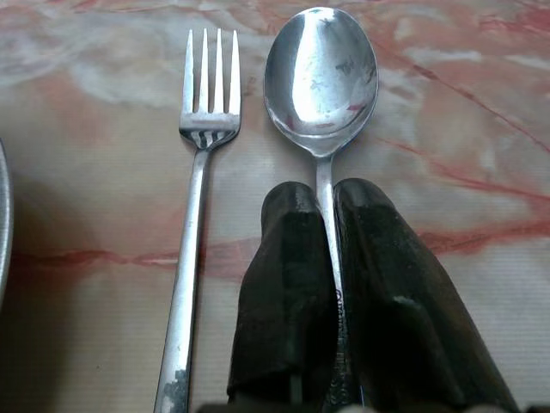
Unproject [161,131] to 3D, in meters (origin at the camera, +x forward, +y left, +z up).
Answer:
(0.129, 0.042, 0.027)

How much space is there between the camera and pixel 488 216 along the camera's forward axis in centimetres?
11.2

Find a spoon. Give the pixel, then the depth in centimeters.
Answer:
(320, 77), 13.1 centimeters

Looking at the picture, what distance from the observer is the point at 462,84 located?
0.490 ft

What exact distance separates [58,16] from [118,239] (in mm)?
131

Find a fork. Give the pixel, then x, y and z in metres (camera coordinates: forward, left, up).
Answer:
(202, 172), at (0.114, 0.023, 0.010)

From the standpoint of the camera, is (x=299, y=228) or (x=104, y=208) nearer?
(x=299, y=228)

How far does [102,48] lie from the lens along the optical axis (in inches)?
6.18

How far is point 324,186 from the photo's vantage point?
0.118 meters

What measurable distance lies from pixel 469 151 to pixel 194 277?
0.355 feet

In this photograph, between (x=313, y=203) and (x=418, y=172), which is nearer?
(x=313, y=203)

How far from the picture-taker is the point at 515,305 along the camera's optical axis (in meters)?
0.095

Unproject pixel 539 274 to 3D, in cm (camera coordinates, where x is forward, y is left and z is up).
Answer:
(10.0, -7.8, -2.1)

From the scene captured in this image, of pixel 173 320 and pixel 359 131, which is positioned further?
pixel 359 131

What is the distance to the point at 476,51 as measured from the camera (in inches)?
6.50

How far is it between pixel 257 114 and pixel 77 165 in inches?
2.59

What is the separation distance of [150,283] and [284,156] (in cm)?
6.1

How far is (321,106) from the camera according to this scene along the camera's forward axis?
0.423 ft

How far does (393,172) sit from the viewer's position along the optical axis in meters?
0.120
